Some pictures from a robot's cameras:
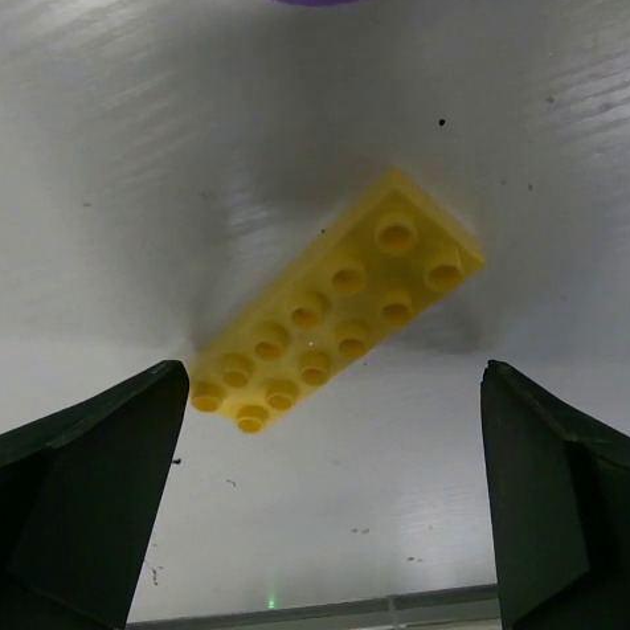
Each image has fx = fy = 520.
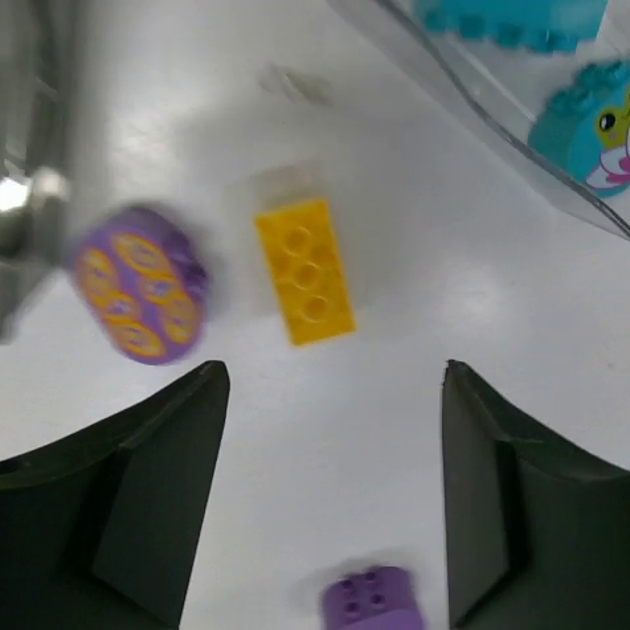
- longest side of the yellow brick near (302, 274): 62 mm
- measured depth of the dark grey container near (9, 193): 213 mm
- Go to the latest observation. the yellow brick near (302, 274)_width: 30 mm
